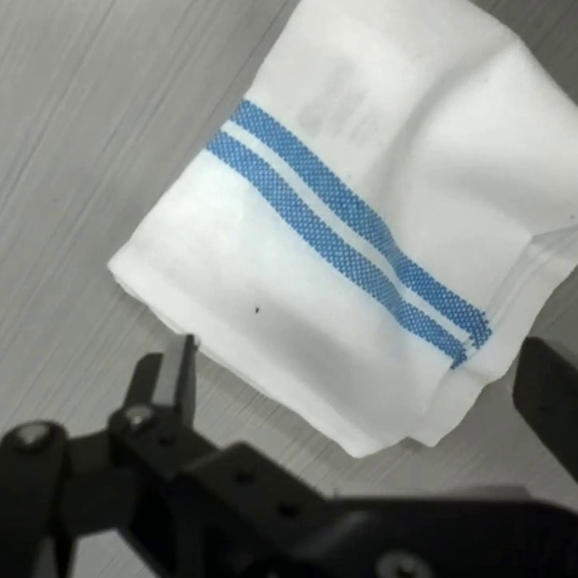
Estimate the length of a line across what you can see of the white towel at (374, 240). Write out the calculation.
Physical span ≈ 16.4 cm
Endpoints: (261, 391), (523, 45)
Apparent span = √((523 − 261)² + (391 − 45)²) = 434 px
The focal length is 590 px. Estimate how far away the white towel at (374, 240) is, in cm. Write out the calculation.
Distance from the camera = focal length × physical span / apparent span = 590 × 16.4 / 434 = 22.3 cm
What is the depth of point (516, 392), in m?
0.162
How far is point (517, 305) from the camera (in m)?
0.246
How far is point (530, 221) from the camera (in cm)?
22.7
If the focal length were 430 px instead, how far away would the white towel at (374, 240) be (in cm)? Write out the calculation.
Distance from the camera = focal length × physical span / apparent span = 430 × 16.4 / 434 = 16.2 cm
